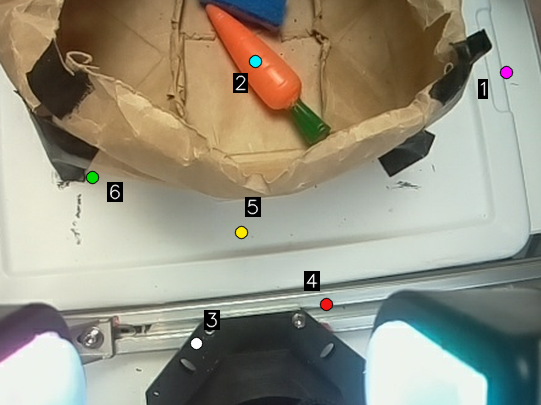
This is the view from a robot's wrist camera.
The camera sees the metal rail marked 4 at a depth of 11 inches.
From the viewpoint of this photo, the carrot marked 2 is 11 inches away.
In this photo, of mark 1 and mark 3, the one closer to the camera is mark 3.
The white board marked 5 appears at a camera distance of 11 inches.
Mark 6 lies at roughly 11 inches from the camera.
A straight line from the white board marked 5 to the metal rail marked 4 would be 3 inches long.
